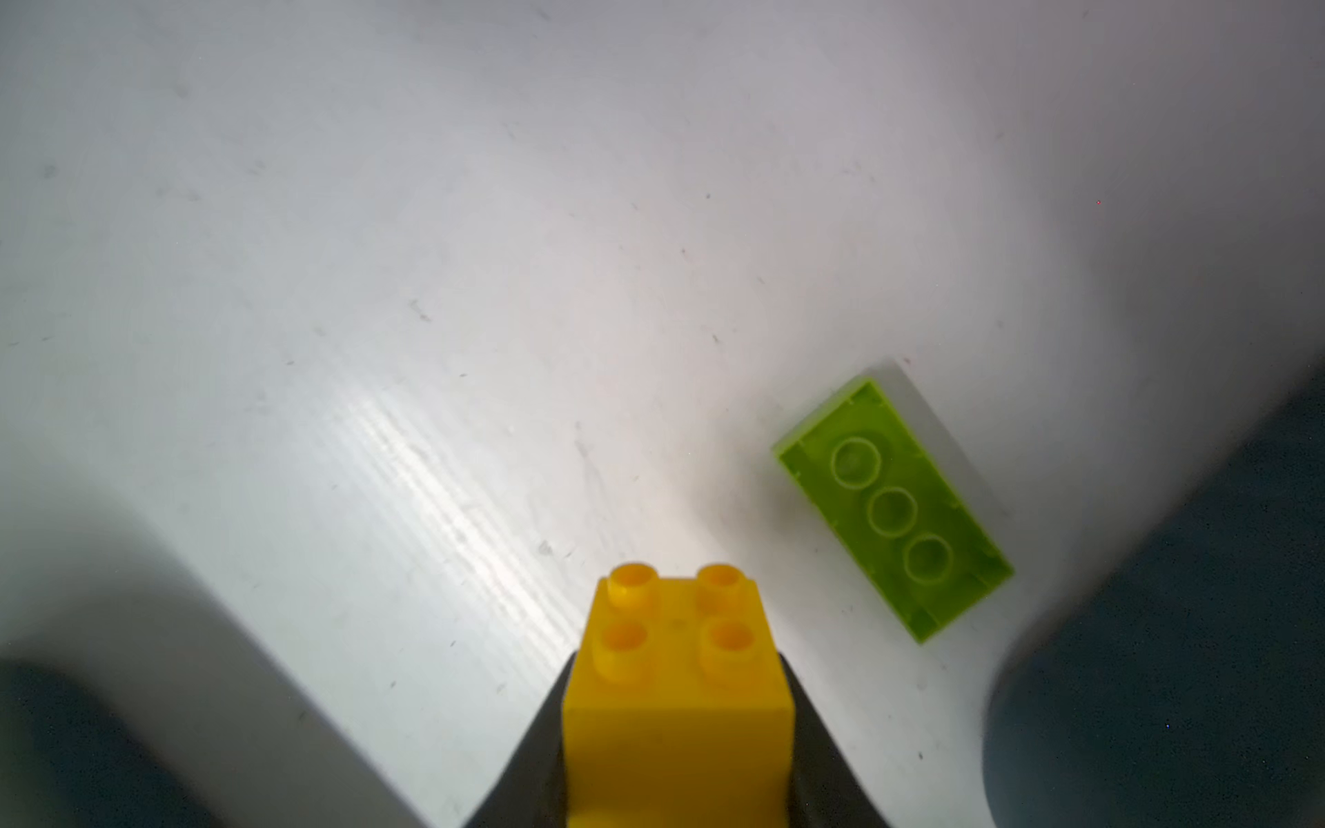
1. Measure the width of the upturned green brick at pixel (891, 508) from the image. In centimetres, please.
The upturned green brick at pixel (891, 508) measures 3 cm across.
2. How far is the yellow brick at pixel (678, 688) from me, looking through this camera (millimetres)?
The z-distance from the camera to the yellow brick at pixel (678, 688) is 65 mm.
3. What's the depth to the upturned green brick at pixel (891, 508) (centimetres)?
The upturned green brick at pixel (891, 508) has a depth from the camera of 13 cm.
